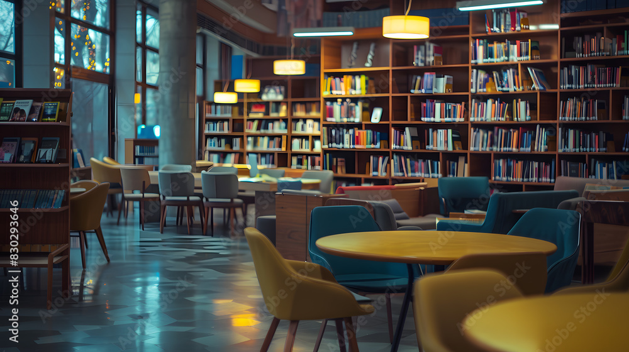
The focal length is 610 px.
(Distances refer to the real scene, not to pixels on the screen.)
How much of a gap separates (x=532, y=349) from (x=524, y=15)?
7.57m

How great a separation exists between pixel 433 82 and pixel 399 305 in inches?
186

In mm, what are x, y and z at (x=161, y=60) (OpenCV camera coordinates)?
(-2485, -1890, 9922)

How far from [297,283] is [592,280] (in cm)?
332

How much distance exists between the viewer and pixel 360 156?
9.58 metres

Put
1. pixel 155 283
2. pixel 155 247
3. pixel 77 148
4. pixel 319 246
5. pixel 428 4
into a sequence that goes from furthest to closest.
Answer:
1. pixel 77 148
2. pixel 428 4
3. pixel 155 247
4. pixel 155 283
5. pixel 319 246

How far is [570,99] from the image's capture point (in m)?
7.77

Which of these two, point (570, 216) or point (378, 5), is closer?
point (570, 216)

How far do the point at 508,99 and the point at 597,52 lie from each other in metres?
1.29

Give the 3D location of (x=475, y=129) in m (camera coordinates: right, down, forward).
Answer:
(2.21, -0.64, 8.34)

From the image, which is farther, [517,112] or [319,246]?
[517,112]

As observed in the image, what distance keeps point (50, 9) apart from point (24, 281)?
4.84 m

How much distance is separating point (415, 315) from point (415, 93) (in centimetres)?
720

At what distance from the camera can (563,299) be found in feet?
5.27

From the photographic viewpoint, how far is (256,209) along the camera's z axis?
7.67 m

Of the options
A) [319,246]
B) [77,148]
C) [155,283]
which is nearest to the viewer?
[319,246]

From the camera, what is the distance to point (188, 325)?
4004mm

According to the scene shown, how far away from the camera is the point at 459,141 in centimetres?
855

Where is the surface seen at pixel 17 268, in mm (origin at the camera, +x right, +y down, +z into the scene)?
(-2832, 884, 5805)

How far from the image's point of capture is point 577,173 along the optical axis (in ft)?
25.4

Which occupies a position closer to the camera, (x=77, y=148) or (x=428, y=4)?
(x=428, y=4)

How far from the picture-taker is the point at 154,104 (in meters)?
14.0

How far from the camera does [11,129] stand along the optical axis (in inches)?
195
